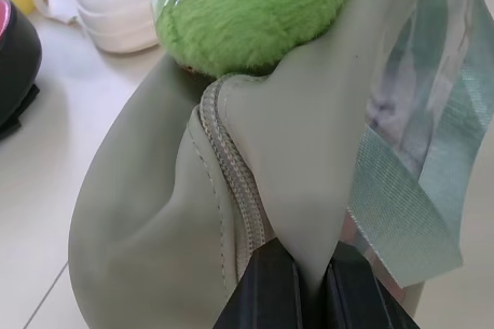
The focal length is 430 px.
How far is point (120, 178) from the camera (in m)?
0.11
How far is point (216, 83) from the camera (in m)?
0.10
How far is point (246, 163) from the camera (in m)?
0.10
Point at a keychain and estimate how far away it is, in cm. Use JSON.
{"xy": [261, 10], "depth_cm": 9.7}
